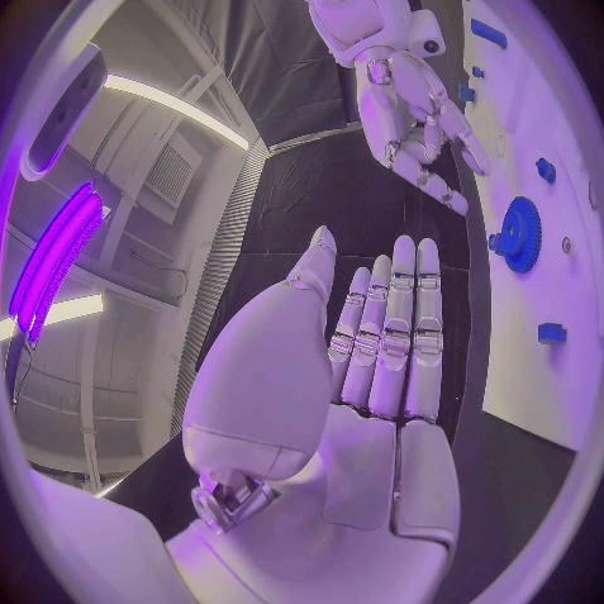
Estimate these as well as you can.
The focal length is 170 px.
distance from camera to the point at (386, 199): 27.8 inches.
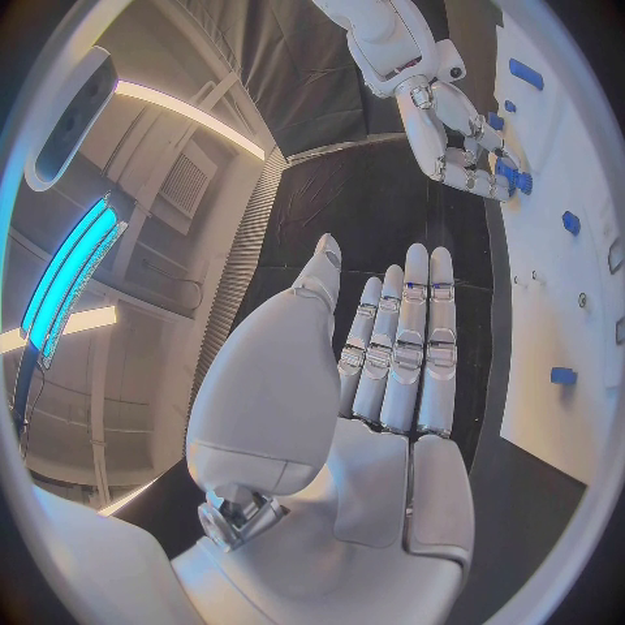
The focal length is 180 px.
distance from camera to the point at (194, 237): 57.9 inches.
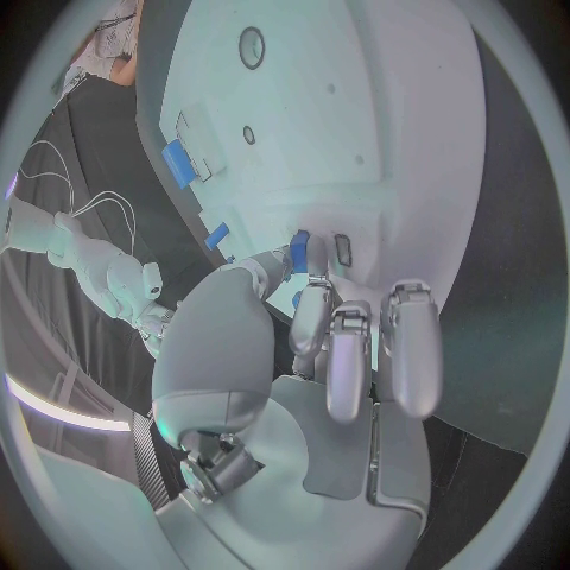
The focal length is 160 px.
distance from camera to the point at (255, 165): 4.5 inches.
